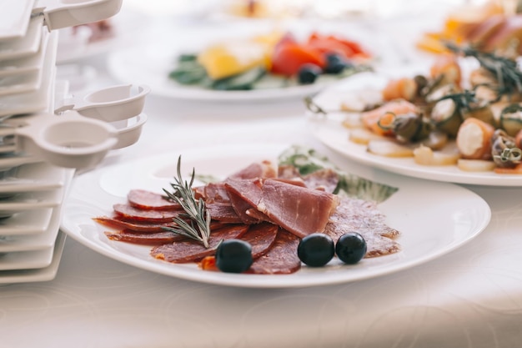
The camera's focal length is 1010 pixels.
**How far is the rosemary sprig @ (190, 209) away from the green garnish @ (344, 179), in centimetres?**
14.8 cm

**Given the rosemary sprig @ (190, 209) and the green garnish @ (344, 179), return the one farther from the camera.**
the green garnish

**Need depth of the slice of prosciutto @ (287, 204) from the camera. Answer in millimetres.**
628 mm

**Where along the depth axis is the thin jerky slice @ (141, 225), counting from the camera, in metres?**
0.637 m

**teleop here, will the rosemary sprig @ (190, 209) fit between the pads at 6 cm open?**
yes

